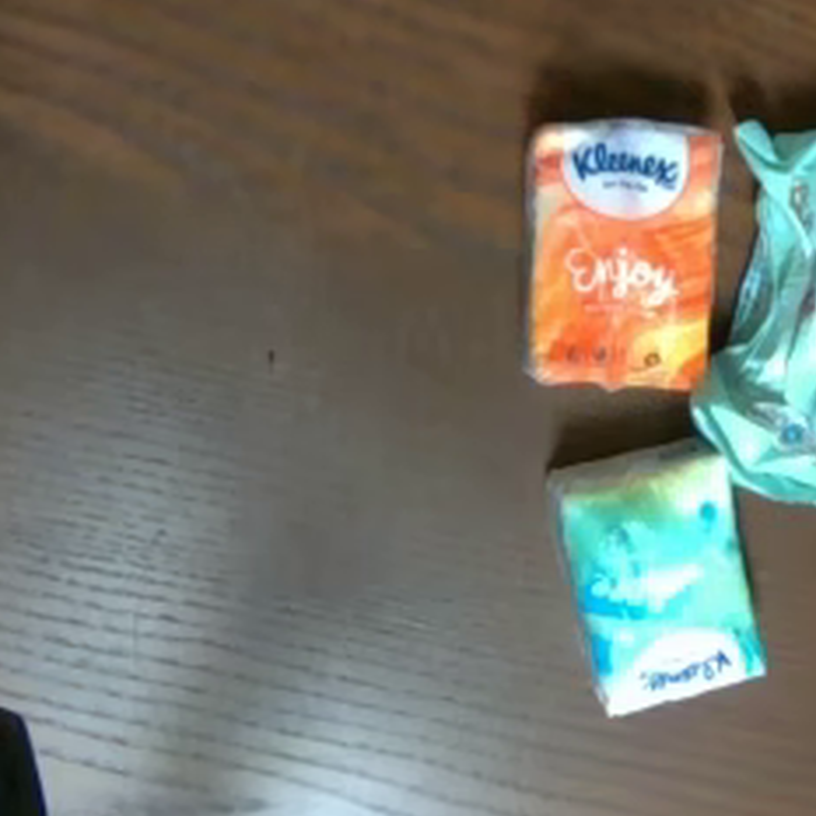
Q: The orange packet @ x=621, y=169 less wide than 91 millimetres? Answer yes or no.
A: Yes.
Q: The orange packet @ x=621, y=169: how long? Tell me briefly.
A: Around 75 millimetres long.
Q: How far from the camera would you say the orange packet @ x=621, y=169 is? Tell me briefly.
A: About 313 millimetres from the camera.
